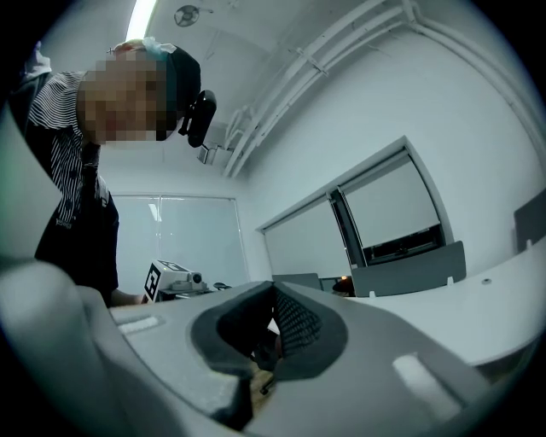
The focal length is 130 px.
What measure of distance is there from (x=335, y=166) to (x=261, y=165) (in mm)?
1296

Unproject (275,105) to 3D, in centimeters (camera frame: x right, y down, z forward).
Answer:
(2.0, -132.0, 124.3)

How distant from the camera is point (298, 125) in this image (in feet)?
4.60

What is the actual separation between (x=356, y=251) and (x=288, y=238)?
877 millimetres

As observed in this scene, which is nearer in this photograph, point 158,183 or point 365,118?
point 365,118

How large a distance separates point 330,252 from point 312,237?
26.6 centimetres

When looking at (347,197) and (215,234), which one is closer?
(347,197)

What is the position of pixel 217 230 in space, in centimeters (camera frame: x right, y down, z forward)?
(-84.0, 19.4, 182.5)

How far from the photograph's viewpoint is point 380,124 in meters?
0.71

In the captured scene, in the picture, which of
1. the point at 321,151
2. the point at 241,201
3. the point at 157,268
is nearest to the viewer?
the point at 157,268

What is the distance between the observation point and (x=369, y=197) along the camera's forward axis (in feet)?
3.25

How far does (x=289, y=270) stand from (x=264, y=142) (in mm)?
2056

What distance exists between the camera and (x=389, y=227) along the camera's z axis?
0.86 m

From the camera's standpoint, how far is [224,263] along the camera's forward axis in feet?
5.64

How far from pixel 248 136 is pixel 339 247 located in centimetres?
172.9

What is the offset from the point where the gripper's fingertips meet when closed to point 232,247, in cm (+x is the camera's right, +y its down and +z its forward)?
(-61.1, 40.1, 176.1)

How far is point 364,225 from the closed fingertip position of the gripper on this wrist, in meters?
1.25

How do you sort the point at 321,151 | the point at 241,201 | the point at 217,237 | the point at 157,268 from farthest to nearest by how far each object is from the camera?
1. the point at 241,201
2. the point at 217,237
3. the point at 321,151
4. the point at 157,268

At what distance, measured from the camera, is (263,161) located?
6.554 ft

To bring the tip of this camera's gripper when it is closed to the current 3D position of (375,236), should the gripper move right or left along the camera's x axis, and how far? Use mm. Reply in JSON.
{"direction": "right", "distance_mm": 907}

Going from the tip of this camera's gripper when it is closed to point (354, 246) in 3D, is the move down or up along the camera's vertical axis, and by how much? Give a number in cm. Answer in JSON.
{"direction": "down", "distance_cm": 22.6}

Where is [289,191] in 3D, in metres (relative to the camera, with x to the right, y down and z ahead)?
(0.197, -0.310, 1.543)

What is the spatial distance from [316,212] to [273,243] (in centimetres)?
91.3

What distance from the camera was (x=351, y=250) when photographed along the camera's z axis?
1.12 metres

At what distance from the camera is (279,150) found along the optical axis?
66.38 inches

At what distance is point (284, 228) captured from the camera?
1809 mm

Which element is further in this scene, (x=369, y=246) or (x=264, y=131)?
(x=264, y=131)
